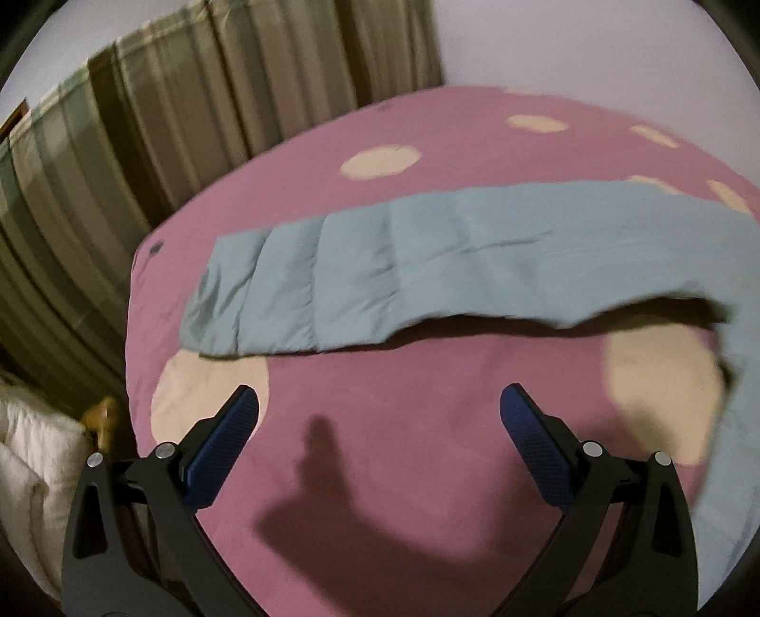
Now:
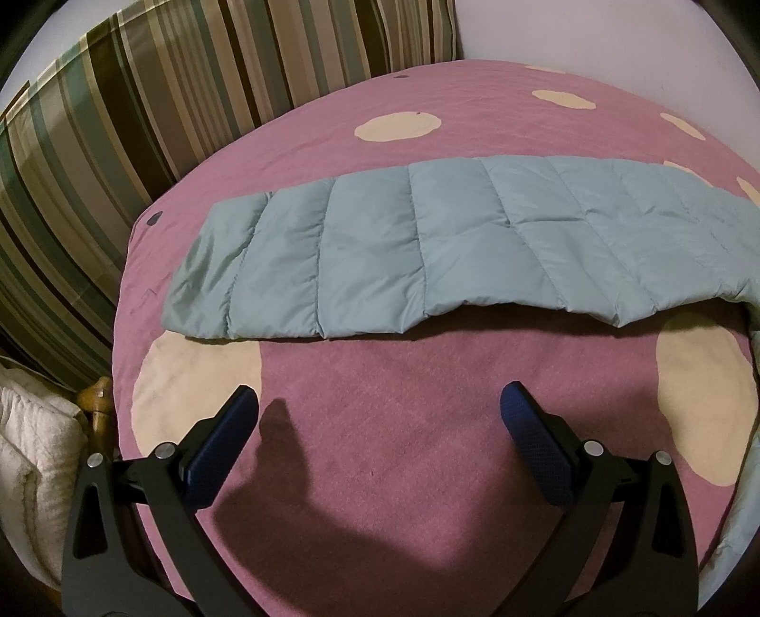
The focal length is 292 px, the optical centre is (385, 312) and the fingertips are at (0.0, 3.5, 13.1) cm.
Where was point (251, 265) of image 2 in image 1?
[255, 293]
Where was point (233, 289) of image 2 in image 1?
[242, 313]
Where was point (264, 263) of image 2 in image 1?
[267, 291]
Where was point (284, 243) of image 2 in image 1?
[283, 274]
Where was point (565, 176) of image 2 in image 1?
[525, 204]
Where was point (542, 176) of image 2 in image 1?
[503, 206]
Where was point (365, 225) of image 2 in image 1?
[351, 256]
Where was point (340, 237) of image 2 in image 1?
[330, 267]
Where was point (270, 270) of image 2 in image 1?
[273, 297]
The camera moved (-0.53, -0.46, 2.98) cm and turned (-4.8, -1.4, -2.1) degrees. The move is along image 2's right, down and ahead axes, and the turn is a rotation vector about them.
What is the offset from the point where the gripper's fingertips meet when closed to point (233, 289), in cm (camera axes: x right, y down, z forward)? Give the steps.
In image 1: (242, 313)
Lens distortion: large, but it has little effect on this depth
Corrected for the turn = (242, 313) rotated by (4.8, 1.4, 2.1) degrees = (251, 284)
Shift in x = 251 - 233 = 18 px
Pixels from centre = 251 - 385 = -134 px
Depth = (focal length · move right - pixels from centre · move ahead) / shift = (292 · (-0.53) - (-134) · 2.98) / 18 = (-154.76 - (-399.32)) / 18 = 244.56 / 18 = 13.6 cm
Right of the camera ≈ -7.8 cm
Down from the camera ≈ -1.2 cm
From the fingertips = (right, down, depth) - fingertips = (-7.8, -1.2, 13.6) - (0.0, 3.5, 13.1) = (-7.8, -4.7, 0.5) cm
Between the fingers? no
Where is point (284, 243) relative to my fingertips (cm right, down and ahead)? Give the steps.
In image 1: (283, 274)
Lens distortion: small
Corrected for the turn = (283, 274) rotated by (4.8, 1.4, 2.1) degrees = (291, 246)
Shift in x = 291 - 284 = 7 px, too small to triangulate
Estimated depth ≈ 15.1 cm
Right of the camera ≈ -5.6 cm
Down from the camera ≈ -3.8 cm
From the fingertips = (right, down, depth) - fingertips = (-5.6, -3.8, 15.1) - (0.0, 3.5, 13.1) = (-5.6, -7.3, 2.0) cm
Between the fingers? no
